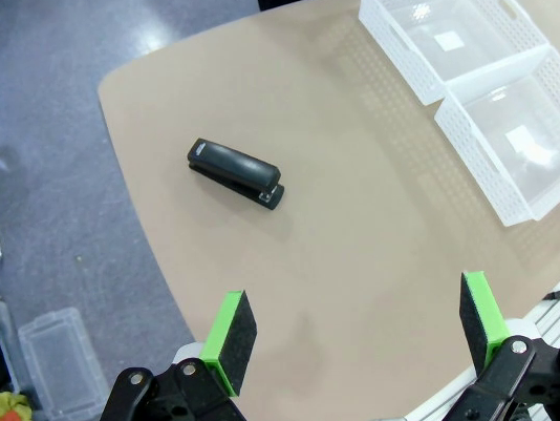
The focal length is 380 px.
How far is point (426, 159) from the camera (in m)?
0.52
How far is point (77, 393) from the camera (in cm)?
101.4
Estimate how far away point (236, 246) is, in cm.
43.2
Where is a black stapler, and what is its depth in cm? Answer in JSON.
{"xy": [254, 177], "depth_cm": 40.4}
